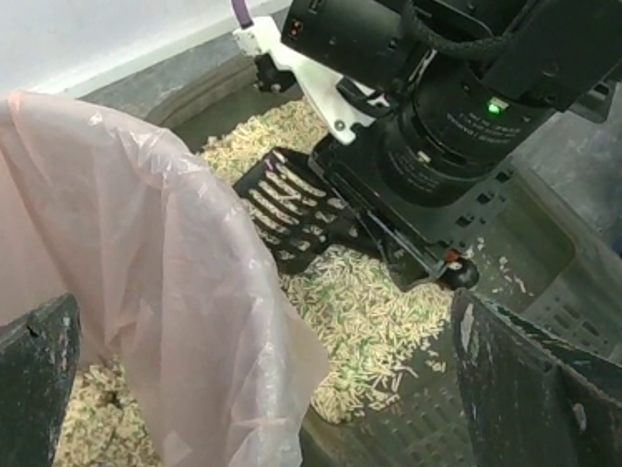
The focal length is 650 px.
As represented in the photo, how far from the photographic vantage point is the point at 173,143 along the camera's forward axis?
0.24 meters

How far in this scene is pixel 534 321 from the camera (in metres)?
0.43

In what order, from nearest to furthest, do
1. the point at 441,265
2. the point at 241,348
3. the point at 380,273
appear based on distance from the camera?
the point at 241,348, the point at 441,265, the point at 380,273

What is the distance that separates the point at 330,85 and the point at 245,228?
161mm

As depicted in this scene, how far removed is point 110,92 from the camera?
0.62m

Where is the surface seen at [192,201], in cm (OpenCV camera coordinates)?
(-4.3, -1.2, 23.4)

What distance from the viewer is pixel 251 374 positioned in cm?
20.3

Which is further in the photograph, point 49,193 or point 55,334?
point 49,193

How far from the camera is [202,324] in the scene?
9.25 inches

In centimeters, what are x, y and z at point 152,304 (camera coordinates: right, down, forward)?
(-7.3, 3.2, 29.4)

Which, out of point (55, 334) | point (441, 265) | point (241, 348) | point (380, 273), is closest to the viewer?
point (55, 334)

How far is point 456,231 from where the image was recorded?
1.174 ft

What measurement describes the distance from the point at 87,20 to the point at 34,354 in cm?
55.3

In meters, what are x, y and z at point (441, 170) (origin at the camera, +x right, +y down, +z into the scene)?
(0.062, -0.031, 0.318)

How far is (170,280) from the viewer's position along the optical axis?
0.25 metres

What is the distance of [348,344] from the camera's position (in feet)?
1.59

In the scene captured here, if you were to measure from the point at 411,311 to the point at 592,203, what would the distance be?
0.614 feet

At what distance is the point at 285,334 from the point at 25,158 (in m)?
0.14

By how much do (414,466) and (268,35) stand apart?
0.836 ft

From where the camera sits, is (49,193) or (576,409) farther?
(49,193)

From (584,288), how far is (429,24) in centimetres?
24.5

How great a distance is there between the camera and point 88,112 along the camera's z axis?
251mm
